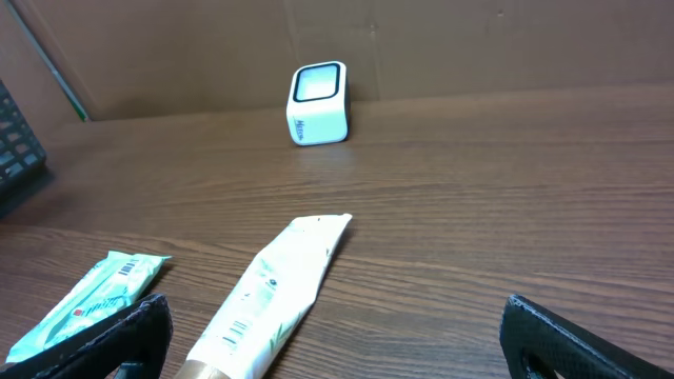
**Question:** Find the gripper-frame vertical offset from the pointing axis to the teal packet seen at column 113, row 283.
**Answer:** down 15.2 cm

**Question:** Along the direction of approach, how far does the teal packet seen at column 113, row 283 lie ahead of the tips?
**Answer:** ~18.9 cm

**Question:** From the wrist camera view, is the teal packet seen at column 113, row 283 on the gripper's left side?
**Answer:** yes

